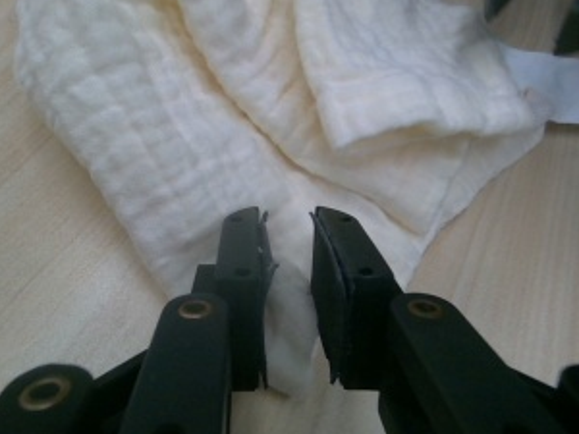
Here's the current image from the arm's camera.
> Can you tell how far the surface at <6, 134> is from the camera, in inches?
4.6in
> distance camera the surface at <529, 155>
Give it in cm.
17.2cm
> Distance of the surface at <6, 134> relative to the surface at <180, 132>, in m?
0.056m
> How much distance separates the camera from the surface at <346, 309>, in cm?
7.5cm
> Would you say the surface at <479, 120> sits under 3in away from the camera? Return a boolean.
false
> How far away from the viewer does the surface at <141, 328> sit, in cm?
10.4cm
